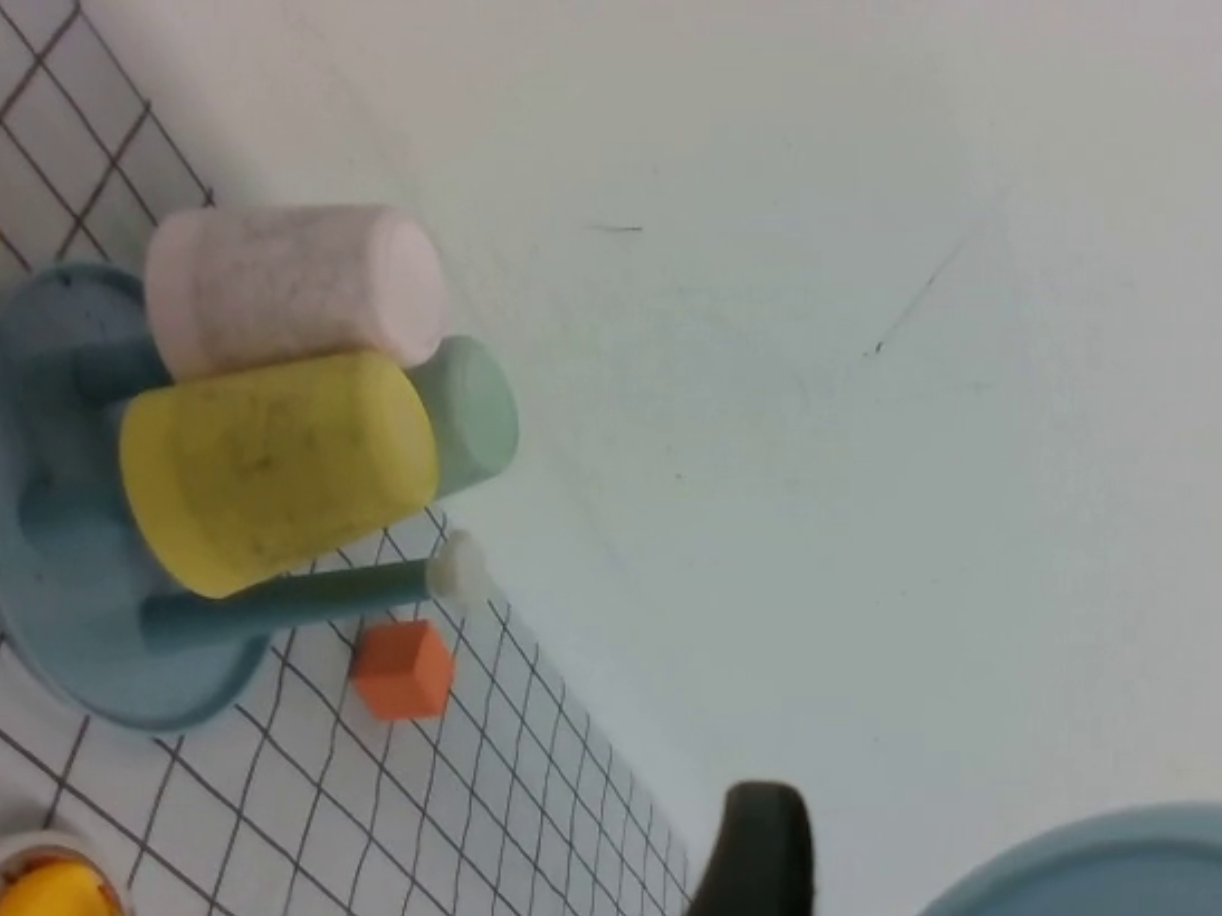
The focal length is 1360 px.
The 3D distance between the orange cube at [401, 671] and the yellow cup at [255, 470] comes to 25.5 centimeters.
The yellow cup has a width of 7.4 centimeters.
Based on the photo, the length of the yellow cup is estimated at 11.0 centimeters.
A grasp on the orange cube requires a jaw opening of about 5.4 centimeters.
